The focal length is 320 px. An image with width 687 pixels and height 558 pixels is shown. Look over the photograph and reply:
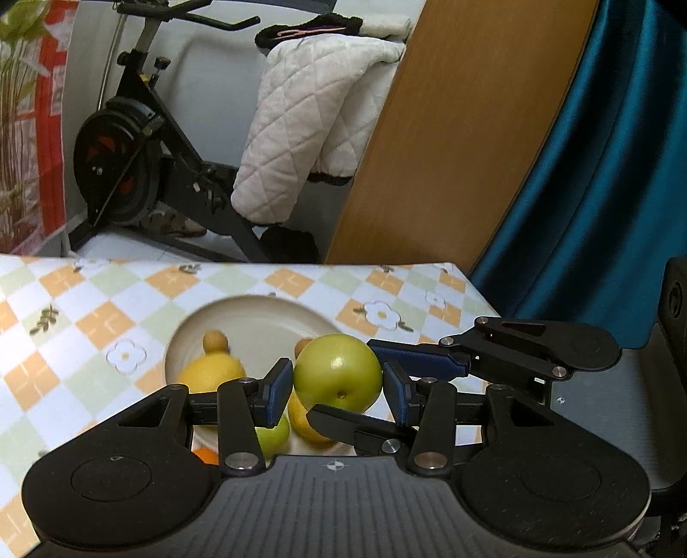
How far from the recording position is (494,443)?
0.201 feet

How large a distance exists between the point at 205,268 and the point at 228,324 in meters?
0.117

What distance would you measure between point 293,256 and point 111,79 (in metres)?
1.146

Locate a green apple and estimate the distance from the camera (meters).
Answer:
(338,373), 0.141 meters

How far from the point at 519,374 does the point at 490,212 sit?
550 mm

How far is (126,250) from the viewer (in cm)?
105.2

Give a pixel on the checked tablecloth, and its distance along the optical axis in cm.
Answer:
(107, 309), 29.6 cm

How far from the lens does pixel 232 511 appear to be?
0.143 ft

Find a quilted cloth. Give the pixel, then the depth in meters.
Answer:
(300, 128), 0.633 meters

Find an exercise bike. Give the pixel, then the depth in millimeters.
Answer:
(128,171), 899 millimeters

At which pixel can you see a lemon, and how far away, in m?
(211, 371), 0.232 m

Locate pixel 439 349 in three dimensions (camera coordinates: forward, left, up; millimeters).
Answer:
(160, -54, -31)

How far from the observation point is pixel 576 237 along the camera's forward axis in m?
0.467

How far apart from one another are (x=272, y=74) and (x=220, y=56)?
534 mm

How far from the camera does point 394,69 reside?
0.651m

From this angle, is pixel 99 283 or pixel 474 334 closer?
pixel 474 334

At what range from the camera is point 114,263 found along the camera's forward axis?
1.176 feet

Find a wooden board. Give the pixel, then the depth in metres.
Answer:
[451, 128], 0.500 metres

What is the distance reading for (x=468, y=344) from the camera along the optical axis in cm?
15.4

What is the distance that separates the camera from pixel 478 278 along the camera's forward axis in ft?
2.182

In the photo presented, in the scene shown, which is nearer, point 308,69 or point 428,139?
point 428,139

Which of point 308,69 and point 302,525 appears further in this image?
point 308,69

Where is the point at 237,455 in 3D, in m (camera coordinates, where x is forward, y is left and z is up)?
(0.061, 0.021, -0.036)
